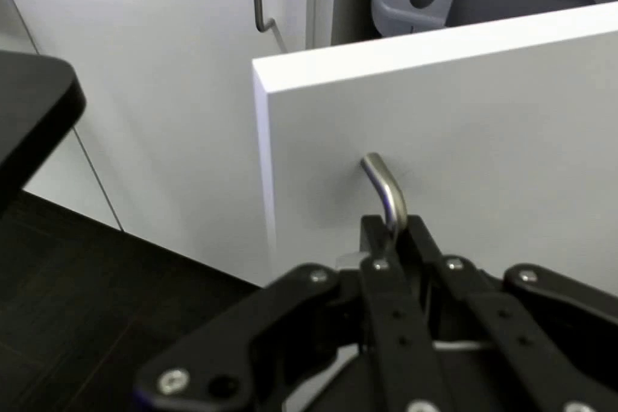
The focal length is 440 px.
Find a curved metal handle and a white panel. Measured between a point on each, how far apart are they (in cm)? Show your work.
Curved metal handle: pixel (383, 183), depth ≈ 14.5 cm
White panel: pixel (463, 146), depth ≈ 16.0 cm
Offset in the image plane ≈ 3.4 cm
Depth offset = 16.0 - 14.5 = 1.5 cm
Distance = √(offset in the image plane² + depth offset²) = √(3.4² + 1.5²) = 3.7 cm
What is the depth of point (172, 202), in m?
0.84
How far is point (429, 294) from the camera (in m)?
0.13
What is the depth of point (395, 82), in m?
0.13
